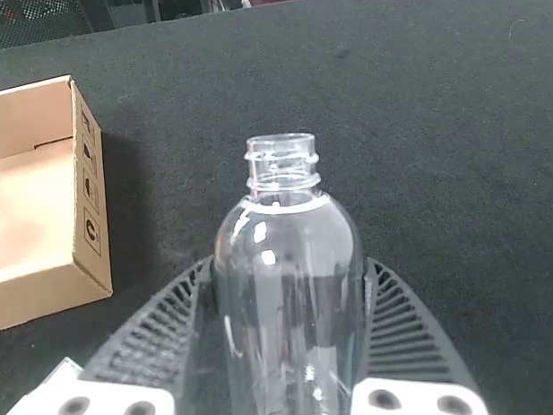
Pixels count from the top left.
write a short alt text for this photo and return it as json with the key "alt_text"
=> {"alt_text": "a clear bottle held between two dark gripper fingers over a black surface, with a cardboard box at the left"}
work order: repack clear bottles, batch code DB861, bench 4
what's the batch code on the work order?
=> the batch code is DB861.
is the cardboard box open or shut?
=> the cardboard box is open.
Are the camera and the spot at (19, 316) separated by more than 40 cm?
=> no
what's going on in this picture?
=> a gripper with dark ribbed fingers is holding a clear, capless bottle above a dark surface, with a brown cardboard box off to the left.
